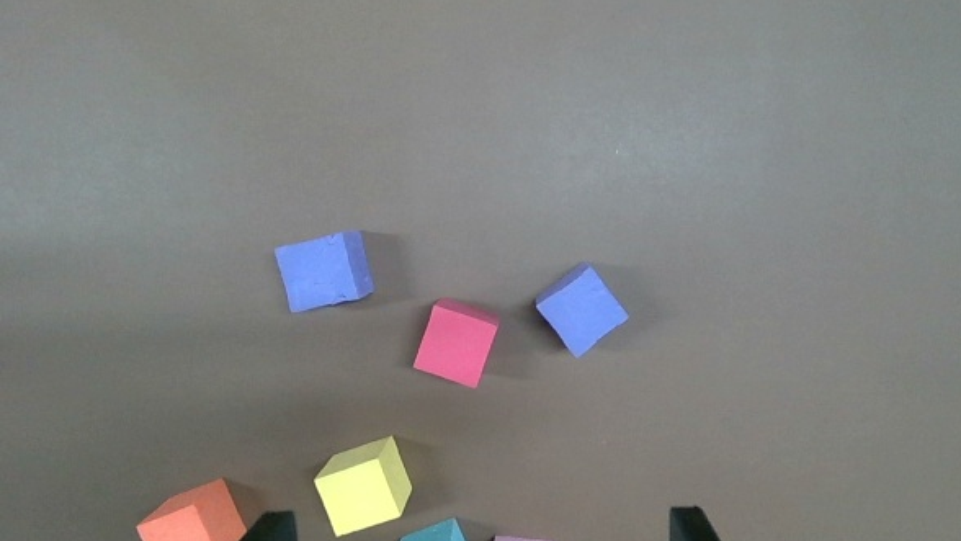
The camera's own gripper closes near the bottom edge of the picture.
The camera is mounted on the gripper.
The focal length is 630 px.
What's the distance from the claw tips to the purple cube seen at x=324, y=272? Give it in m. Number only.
0.431
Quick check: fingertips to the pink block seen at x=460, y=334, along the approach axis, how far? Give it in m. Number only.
0.395
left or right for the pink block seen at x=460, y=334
left
